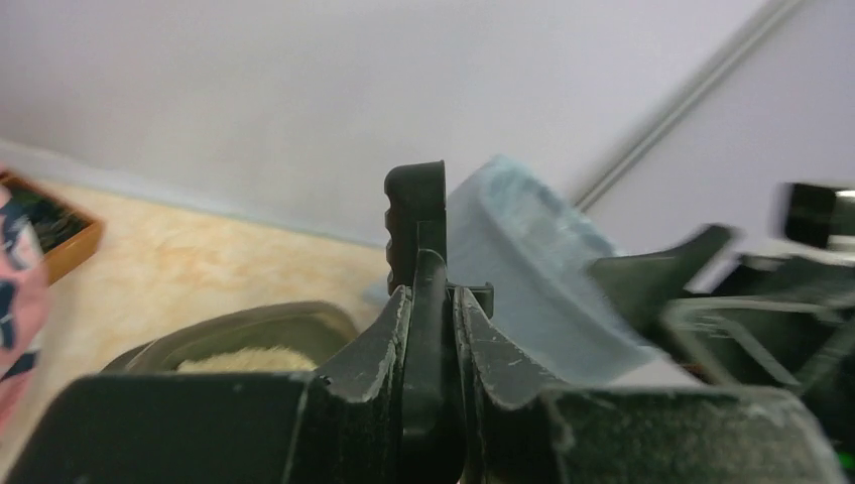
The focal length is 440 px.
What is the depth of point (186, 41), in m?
0.484
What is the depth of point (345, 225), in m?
0.773
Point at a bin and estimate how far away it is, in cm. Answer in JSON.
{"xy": [534, 267], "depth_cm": 38.8}
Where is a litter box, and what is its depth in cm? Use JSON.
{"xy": [242, 325], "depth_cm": 39.0}
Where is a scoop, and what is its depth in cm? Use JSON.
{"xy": [415, 217], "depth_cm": 19.0}
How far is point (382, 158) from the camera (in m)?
0.707
